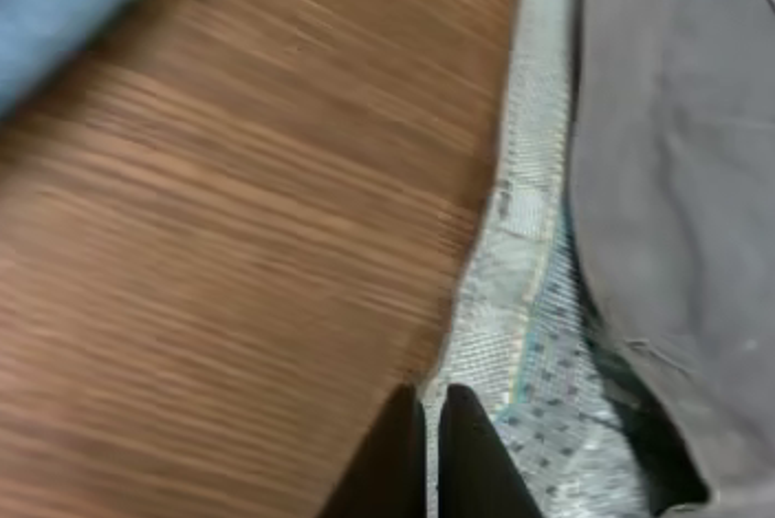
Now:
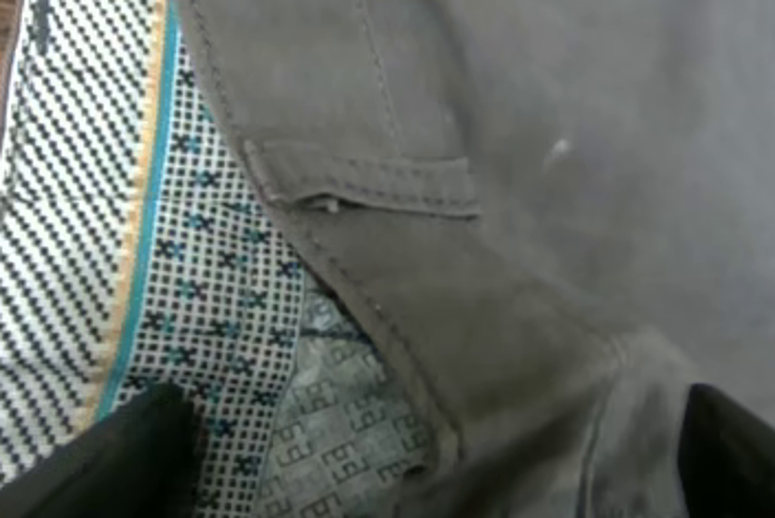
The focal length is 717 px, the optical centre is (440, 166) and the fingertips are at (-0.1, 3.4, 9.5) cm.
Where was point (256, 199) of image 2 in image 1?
[582, 331]
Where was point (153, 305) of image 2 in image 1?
[527, 378]
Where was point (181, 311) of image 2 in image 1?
[539, 386]
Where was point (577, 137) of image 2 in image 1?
[760, 341]
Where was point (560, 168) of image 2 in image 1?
[746, 358]
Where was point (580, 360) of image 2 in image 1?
[768, 476]
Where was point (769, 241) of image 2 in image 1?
out of view
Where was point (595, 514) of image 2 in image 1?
out of view
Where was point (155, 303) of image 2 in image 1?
[528, 377]
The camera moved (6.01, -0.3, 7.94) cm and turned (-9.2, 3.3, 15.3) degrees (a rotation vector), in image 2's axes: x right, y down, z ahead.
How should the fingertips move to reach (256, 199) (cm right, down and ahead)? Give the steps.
Same point in image 1: (582, 331)
Lens distortion: small
Corrected for the turn = (582, 331) rotated by (9.2, -3.3, -15.3) degrees = (560, 177)
Shift in x = 560 - 256 = 304 px
Pixels from centre = 560 - 440 = 120 px
Depth = (focal length * move right - pixels from centre * move ahead) / shift = (717 * 6.01 - 120 * 7.94) / 304 = (4309.17 - 952.8) / 304 = 3356.37 / 304 = 11.0 cm
Right of the camera = (x - centre x) * depth / focal length = (256 - 440) * 11.0 / 717 = -2.8 cm
Down from the camera = (y - centre y) * depth / focal length = (199 - 166) * 11.0 / 717 = 0.5 cm
Offset = (right, down, depth) - fingertips = (-2.8, 0.5, 11.0) - (-0.1, 3.4, 9.5) = (-2.7, -2.9, 1.5) cm
Would the fingertips close on that exact spot? no
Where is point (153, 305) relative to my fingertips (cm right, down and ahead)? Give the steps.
Same point in image 1: (527, 378)
Lens distortion: small
Corrected for the turn = (527, 378) rotated by (9.2, -3.3, -15.3) degrees = (520, 234)
Shift in x = 520 - 153 = 367 px
Pixels from centre = 520 - 440 = 80 px
Depth = (focal length * move right - pixels from centre * move ahead) / shift = (717 * 6.01 - 80 * 7.94) / 367 = (4309.17 - 635.2) / 367 = 3673.97 / 367 = 10.0 cm
Right of the camera = (x - centre x) * depth / focal length = (153 - 440) * 10.0 / 717 = -4.0 cm
Down from the camera = (y - centre y) * depth / focal length = (305 - 166) * 10.0 / 717 = 1.9 cm
Offset = (right, down, depth) - fingertips = (-4.0, 1.9, 10.0) - (-0.1, 3.4, 9.5) = (-3.9, -1.5, 0.5) cm
Would the fingertips close on that exact spot? maybe
